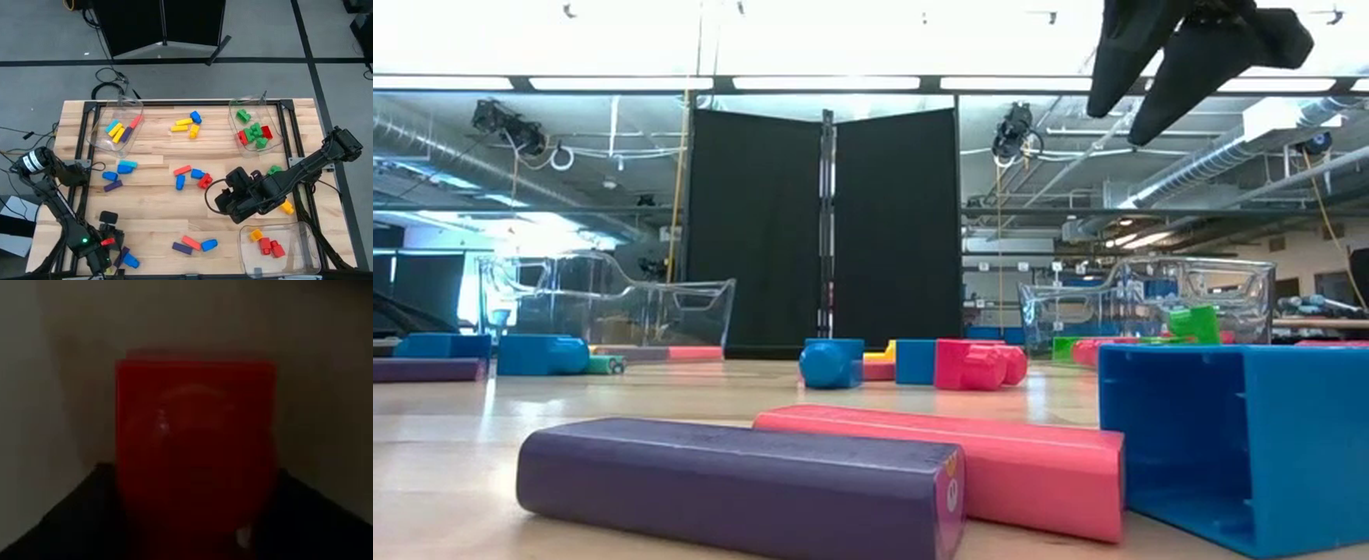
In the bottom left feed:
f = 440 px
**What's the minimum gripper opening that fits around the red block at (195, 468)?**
1 inch

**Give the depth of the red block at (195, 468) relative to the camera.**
3 inches

